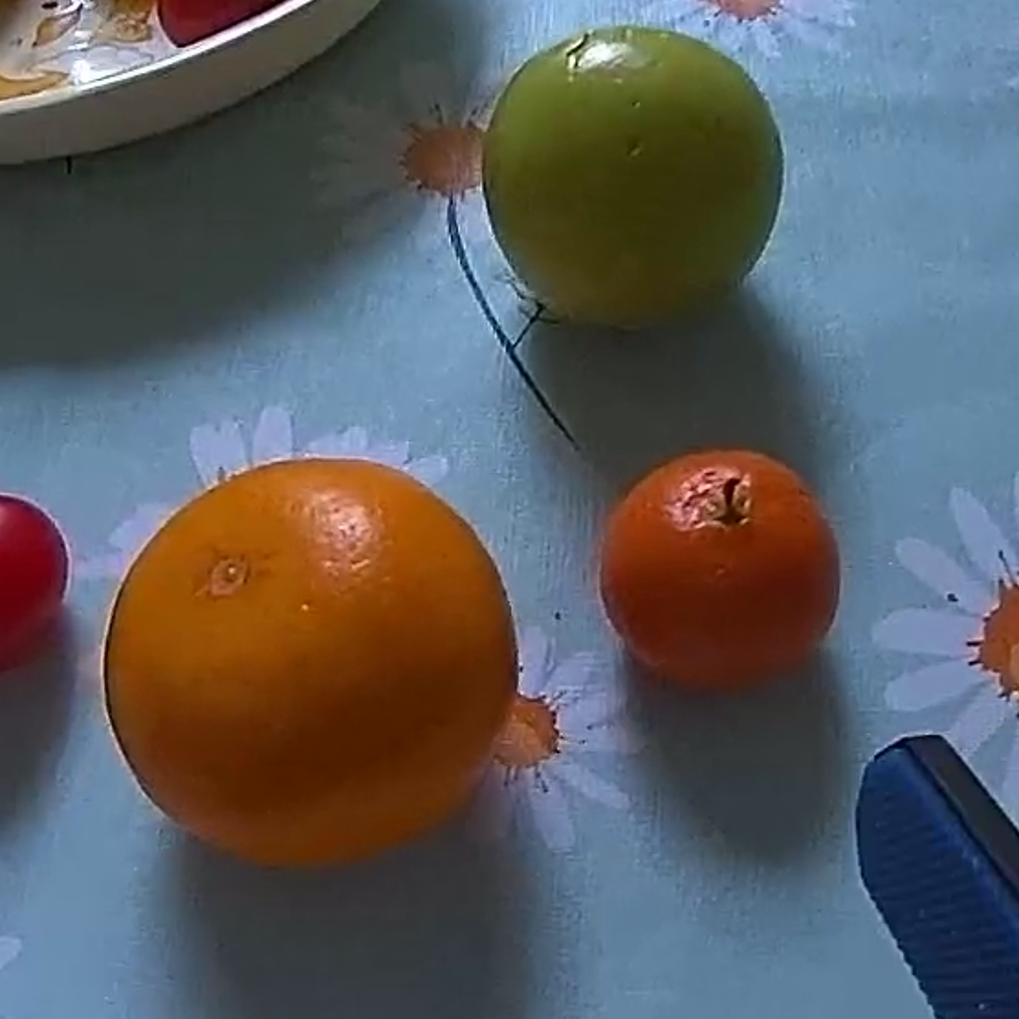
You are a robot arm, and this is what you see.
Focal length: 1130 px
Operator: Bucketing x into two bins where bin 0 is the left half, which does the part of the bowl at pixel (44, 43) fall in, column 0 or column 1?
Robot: column 0
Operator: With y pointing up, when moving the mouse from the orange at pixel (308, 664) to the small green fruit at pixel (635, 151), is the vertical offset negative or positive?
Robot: positive
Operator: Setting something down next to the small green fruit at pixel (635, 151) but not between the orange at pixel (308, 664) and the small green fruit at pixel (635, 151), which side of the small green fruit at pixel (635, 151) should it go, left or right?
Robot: right
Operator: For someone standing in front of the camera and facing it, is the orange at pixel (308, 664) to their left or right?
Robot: right
